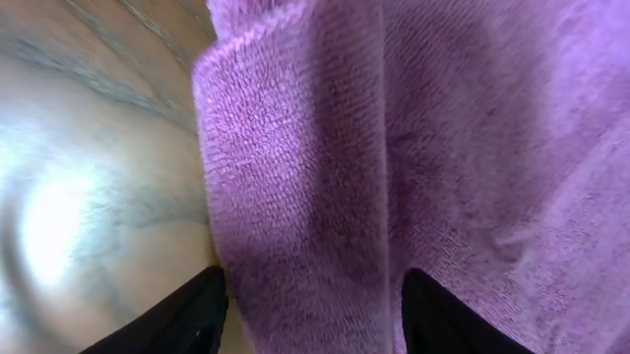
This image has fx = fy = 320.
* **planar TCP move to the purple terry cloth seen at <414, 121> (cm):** right 3 and up 4
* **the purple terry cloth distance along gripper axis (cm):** 3
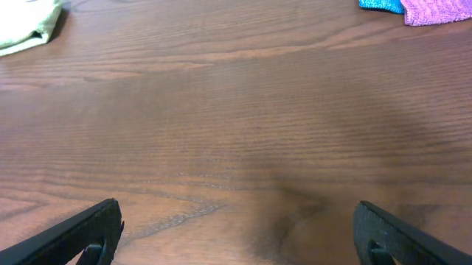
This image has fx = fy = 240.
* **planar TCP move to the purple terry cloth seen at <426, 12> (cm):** right 21 and up 8
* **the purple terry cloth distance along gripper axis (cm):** 22
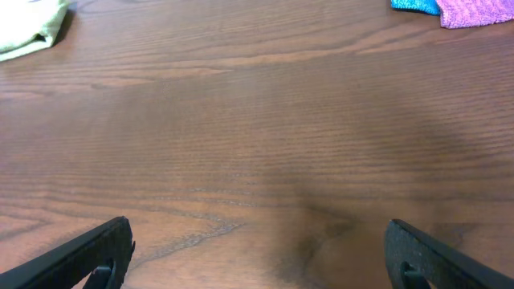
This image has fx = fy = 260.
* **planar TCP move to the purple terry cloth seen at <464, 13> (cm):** right 21 and up 8
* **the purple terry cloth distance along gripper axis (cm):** 22
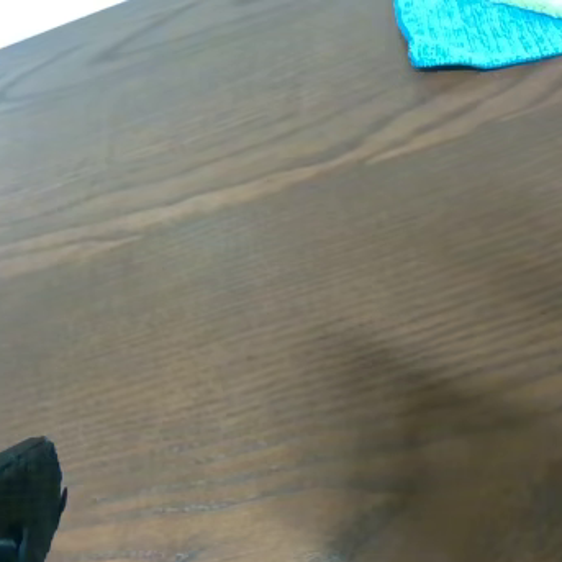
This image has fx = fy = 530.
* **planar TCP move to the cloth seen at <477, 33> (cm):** right 10 and up 8
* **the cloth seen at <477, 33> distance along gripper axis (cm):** 30
